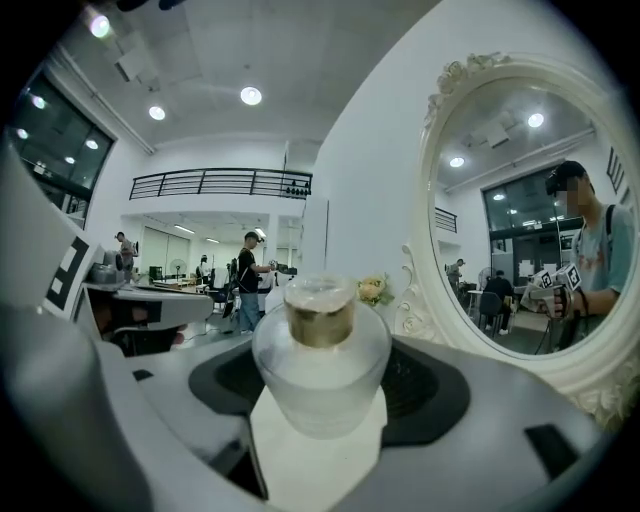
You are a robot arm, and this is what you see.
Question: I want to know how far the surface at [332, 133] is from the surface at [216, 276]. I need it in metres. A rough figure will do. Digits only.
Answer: 3.30

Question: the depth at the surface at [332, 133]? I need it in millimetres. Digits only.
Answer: 1883

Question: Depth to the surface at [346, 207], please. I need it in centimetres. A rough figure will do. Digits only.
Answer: 111

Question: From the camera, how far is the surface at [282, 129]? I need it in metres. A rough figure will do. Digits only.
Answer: 3.70

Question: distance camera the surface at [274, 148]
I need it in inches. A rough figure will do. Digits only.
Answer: 156

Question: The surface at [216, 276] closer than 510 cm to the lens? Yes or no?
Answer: yes

